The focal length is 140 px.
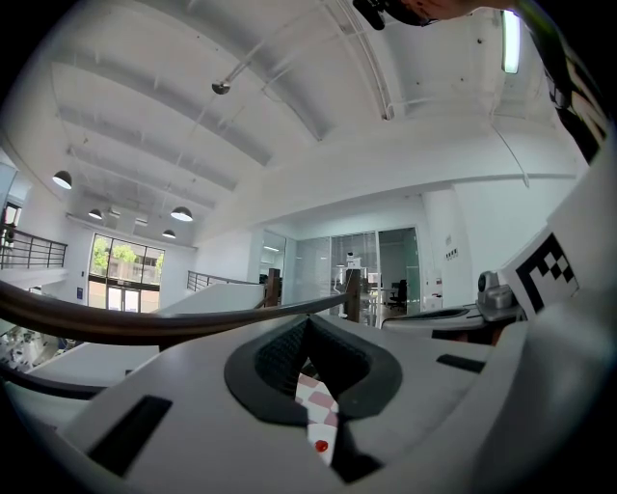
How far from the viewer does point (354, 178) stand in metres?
1.850

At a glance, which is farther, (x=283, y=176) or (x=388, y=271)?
(x=388, y=271)

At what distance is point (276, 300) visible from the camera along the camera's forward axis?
7.725ft

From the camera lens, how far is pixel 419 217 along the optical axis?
113.44 inches

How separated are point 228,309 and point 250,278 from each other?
4.572ft

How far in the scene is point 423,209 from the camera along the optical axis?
2.843 m

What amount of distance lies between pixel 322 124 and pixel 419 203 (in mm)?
2769

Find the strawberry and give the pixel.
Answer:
[321, 446]

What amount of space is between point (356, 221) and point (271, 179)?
7.761 ft

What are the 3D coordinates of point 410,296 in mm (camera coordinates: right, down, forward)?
(2705, 1353, 3276)

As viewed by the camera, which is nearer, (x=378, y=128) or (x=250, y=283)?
(x=378, y=128)

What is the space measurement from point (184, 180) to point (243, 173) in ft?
6.588

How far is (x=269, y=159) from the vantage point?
10.584 ft

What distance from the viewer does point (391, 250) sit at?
4202mm

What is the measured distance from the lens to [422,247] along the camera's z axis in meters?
2.755

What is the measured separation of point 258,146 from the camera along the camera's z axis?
283.3 cm

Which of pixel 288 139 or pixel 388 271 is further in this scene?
pixel 388 271

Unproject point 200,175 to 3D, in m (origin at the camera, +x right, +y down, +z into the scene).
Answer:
(-2.951, -1.935, 3.231)
